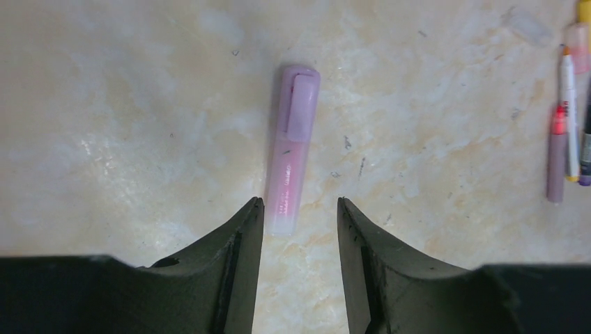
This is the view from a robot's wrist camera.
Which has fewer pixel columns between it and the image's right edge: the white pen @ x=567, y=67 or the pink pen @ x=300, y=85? The white pen.
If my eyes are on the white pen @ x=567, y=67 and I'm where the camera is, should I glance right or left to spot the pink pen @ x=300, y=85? Left.
